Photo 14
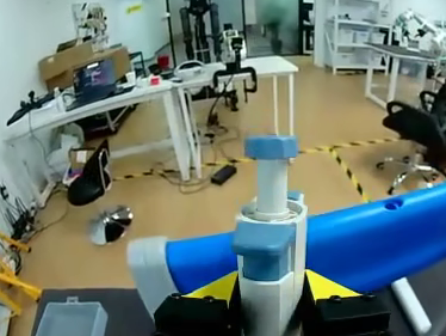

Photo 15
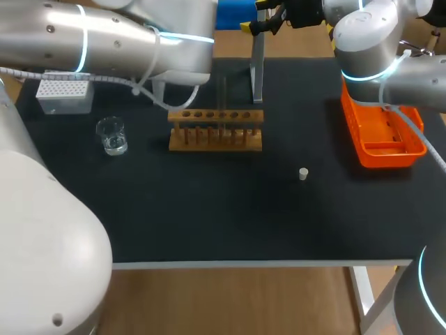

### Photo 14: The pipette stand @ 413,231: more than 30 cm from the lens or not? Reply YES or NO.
NO

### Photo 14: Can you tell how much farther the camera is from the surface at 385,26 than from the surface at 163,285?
Around 322 cm deeper.

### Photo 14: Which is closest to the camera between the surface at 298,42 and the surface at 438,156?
The surface at 438,156 is closest.

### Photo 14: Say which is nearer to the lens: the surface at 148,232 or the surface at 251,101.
The surface at 148,232 is in front.

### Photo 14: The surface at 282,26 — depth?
About 477 cm from the camera.

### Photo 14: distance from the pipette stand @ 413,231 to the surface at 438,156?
Just about 236 cm.

